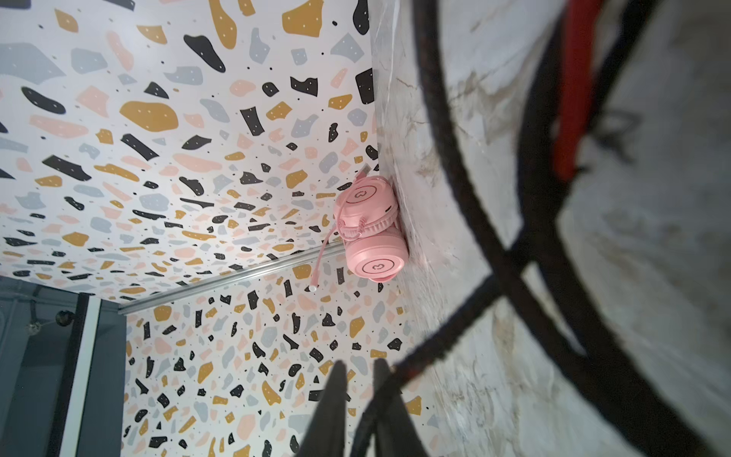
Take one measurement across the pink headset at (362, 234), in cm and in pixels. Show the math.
Real span ≈ 11.7 cm
Endpoints: (333, 225), (407, 249)
Apparent span = √((407 − 333)² + (249 − 225)²) = 78 px
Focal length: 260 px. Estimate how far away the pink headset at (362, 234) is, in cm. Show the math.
Distance = focal length × real span ÷ apparent span = 260 × 11.7 ÷ 78 = 39.0 cm
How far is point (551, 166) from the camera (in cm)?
7.7
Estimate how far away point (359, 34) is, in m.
0.341
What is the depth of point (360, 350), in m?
0.777
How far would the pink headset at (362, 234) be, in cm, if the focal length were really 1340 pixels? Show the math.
Distance = focal length × real span ÷ apparent span = 1340 × 11.7 ÷ 78 = 201.0 cm
